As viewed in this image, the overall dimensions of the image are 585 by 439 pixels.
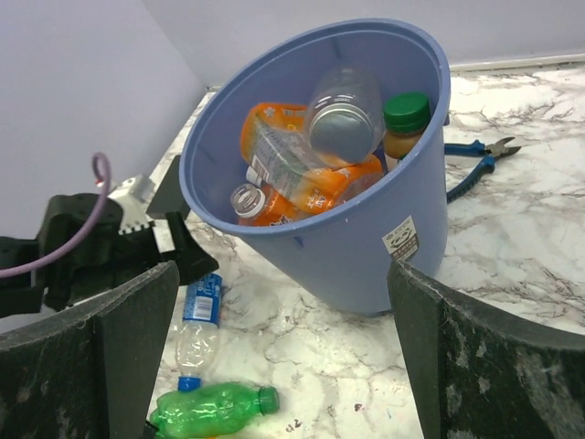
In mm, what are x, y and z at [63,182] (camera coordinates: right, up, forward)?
(-494, 85, 755)

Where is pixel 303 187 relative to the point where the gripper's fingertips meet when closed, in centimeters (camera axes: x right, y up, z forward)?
(1.3, 4.9, 16.6)

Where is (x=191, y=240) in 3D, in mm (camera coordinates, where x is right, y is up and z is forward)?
(-142, -25, 491)

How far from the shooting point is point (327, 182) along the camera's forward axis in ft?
1.010

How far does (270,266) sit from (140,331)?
469 mm

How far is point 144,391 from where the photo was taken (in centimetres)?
11.6

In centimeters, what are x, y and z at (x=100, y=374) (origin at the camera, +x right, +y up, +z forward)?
(-5.0, -3.9, 9.0)

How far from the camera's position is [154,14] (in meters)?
0.863

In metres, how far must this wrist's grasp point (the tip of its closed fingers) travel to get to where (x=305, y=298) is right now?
0.386

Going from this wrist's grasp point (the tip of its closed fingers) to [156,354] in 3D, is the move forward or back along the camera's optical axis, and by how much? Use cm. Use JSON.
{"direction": "back", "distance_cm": 2.3}

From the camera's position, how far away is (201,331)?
1.767 feet

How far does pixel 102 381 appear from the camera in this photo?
0.299ft

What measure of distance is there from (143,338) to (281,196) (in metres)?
0.228

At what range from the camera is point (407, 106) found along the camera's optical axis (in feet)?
1.025

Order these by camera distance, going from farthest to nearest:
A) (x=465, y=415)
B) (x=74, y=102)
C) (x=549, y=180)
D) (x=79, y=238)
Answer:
(x=74, y=102) → (x=549, y=180) → (x=79, y=238) → (x=465, y=415)

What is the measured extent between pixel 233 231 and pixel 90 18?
0.766 meters

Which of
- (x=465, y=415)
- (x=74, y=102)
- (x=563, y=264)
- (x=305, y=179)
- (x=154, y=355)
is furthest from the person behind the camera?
(x=74, y=102)

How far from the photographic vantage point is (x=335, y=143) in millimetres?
306

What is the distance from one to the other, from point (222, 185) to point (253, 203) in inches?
2.76

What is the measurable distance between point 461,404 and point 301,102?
1.238 feet

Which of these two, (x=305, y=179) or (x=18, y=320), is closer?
(x=305, y=179)

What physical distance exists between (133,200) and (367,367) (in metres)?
0.357

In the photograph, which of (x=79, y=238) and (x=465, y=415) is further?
(x=79, y=238)

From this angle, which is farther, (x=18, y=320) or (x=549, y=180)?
(x=18, y=320)

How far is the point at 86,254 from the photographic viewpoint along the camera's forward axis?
0.377 m

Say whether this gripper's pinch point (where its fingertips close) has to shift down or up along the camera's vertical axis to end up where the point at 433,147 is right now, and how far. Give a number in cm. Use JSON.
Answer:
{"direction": "up", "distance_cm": 7.2}

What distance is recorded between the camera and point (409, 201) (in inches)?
10.69
